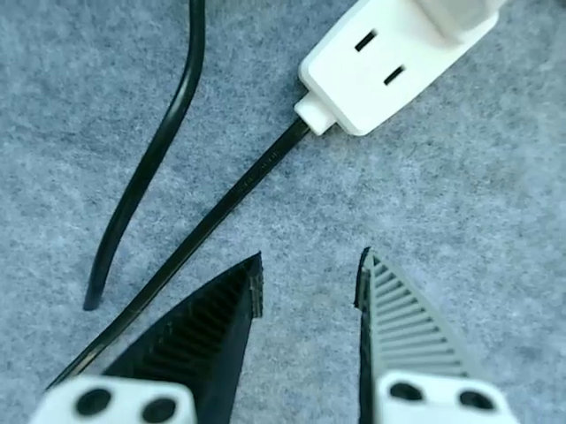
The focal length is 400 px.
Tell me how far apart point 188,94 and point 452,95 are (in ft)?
0.27

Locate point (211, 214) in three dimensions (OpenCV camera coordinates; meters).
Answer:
(-0.024, 0.000, 0.133)

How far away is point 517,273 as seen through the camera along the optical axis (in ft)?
0.47

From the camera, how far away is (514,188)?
13.3 cm

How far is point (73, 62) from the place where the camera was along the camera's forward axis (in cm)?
12.4

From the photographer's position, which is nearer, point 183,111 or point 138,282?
point 183,111

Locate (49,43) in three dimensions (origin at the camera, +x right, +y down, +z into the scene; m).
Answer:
(-0.071, -0.052, 0.123)

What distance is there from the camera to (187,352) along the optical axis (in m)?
0.09

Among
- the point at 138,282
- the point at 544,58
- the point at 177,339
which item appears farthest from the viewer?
the point at 138,282

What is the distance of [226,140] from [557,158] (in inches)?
4.25

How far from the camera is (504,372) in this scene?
0.15m

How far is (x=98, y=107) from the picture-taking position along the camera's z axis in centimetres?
12.8

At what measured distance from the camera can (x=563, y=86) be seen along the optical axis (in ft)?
0.41

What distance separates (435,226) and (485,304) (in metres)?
0.04

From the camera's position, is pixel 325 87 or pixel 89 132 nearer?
pixel 325 87

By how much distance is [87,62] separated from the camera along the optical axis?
0.407 ft

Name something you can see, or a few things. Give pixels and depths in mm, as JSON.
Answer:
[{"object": "white outlet socket", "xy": [380, 66], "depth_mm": 105}]

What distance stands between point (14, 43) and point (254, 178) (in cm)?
8.4
